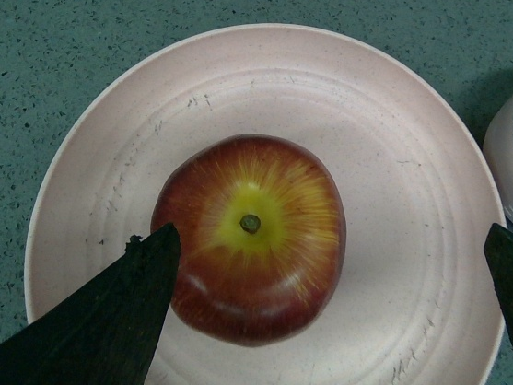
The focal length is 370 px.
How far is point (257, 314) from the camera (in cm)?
11.7
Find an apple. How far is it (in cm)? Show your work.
Location: (252, 204)
Endpoints: (226, 138), (278, 340)
Span in pixels = √((278 − 226)² + (340 − 138)²) = 209 px
Real span ≈ 7.3 cm
Distance from the camera = focal length × real span ÷ span in pixels = 370 × 7.3 ÷ 209 = 12.9 cm
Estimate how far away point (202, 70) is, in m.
0.20
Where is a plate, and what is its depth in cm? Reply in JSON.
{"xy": [412, 316], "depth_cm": 19.4}
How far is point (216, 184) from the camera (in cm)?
12.5
